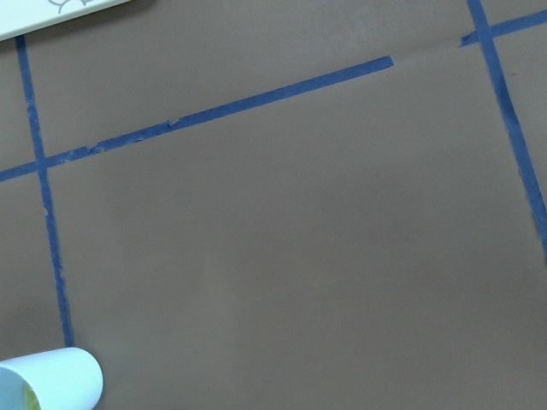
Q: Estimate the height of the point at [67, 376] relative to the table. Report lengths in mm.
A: 48
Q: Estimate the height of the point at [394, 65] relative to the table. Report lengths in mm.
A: 0
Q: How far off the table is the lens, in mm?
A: 320
